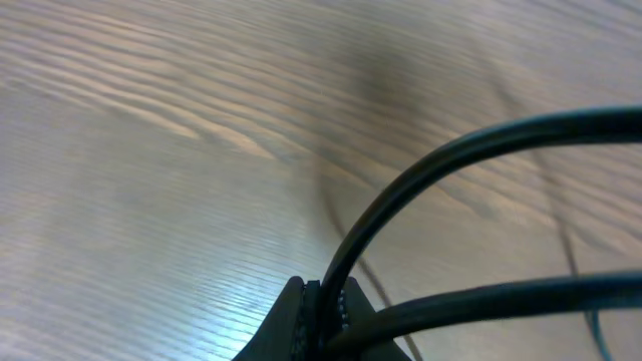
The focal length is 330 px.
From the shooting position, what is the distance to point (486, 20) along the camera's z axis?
28.4 centimetres

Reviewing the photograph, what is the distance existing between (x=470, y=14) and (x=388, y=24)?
75 millimetres

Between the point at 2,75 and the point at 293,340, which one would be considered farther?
the point at 2,75

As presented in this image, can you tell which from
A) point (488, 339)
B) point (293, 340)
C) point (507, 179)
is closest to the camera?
point (293, 340)

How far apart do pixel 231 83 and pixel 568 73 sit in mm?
287

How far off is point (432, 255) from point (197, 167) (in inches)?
7.59

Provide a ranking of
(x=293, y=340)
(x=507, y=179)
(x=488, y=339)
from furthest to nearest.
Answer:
(x=507, y=179) → (x=488, y=339) → (x=293, y=340)

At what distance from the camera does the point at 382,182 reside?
10.05 inches

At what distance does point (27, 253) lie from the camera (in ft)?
0.774

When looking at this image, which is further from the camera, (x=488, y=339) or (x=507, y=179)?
(x=507, y=179)

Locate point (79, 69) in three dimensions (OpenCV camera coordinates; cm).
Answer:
(-19.8, -9.0, 26.2)

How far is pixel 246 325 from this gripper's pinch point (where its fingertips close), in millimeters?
165

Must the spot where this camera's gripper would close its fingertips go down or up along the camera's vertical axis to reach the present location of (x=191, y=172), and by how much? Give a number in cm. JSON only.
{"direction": "up", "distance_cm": 4.0}

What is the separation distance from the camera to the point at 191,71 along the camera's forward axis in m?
0.265

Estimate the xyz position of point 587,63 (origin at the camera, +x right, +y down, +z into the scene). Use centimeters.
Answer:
(22.9, -10.2, 28.0)

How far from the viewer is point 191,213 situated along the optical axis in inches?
9.67

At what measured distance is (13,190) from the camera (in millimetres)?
243

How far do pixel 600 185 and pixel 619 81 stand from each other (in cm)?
9.6

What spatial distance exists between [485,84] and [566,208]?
0.390ft

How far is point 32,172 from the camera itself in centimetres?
24.6

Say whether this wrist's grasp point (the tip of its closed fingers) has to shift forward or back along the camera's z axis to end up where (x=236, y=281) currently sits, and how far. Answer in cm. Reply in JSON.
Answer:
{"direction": "forward", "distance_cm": 14.3}

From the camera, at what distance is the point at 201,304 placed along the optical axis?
0.770ft

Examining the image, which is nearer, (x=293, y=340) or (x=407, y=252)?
(x=293, y=340)

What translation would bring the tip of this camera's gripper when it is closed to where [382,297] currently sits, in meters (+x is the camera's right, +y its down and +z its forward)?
(0.045, 0.052, 0.146)

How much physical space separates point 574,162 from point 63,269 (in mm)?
404

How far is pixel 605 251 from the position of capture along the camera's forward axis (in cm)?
25.3

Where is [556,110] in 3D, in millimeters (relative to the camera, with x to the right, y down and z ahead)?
(196, -59, 272)
